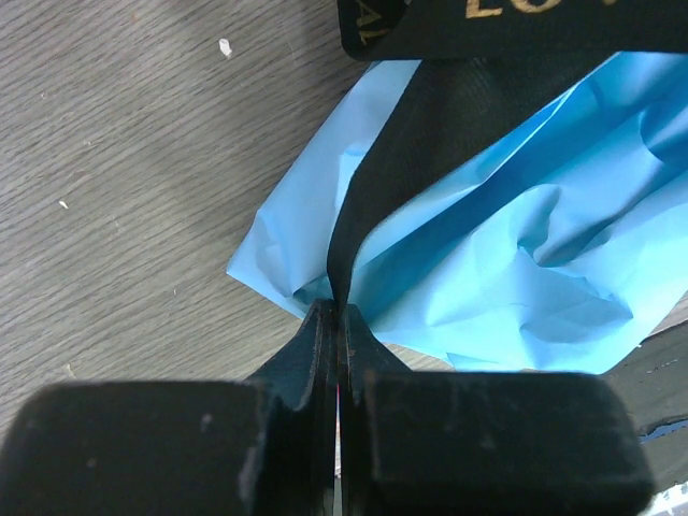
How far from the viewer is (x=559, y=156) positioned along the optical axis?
117 millimetres

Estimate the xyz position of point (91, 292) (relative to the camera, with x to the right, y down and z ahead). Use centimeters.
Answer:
(-9.9, 1.3, 16.3)

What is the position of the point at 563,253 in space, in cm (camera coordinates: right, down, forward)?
(6.3, -0.2, 12.0)

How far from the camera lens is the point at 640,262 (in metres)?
0.111

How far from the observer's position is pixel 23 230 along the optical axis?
0.497 feet

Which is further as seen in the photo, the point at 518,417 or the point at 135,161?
the point at 135,161

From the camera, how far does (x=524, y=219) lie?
0.392ft

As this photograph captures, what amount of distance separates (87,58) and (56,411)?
0.455 feet

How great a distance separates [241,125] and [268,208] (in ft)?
0.104

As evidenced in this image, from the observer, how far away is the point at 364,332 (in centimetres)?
11.1

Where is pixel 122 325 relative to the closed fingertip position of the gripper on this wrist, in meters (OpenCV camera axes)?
(-0.087, 0.008, 0.020)

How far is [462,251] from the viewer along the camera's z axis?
12.3 cm

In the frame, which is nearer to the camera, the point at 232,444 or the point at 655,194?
the point at 232,444

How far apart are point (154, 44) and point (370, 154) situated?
0.270ft

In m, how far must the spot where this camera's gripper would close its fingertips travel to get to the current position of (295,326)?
0.034

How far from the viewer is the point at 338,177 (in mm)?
119

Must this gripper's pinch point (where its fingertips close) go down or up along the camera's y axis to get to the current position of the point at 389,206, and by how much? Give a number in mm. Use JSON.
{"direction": "up", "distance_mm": 31}

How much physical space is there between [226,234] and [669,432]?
0.243m

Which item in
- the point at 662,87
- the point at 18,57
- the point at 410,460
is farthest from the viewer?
the point at 18,57

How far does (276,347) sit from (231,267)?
1.72 inches

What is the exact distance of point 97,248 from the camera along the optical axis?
15.7cm

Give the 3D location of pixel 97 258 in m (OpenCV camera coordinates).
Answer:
(-0.093, -0.001, 0.158)

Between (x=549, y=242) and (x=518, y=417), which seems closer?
(x=518, y=417)

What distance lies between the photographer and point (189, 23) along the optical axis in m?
0.131

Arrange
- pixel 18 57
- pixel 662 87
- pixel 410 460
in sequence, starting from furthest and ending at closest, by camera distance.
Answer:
pixel 18 57 → pixel 662 87 → pixel 410 460

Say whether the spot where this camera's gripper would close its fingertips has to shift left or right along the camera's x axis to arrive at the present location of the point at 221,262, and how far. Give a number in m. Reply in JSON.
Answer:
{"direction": "left", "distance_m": 0.044}
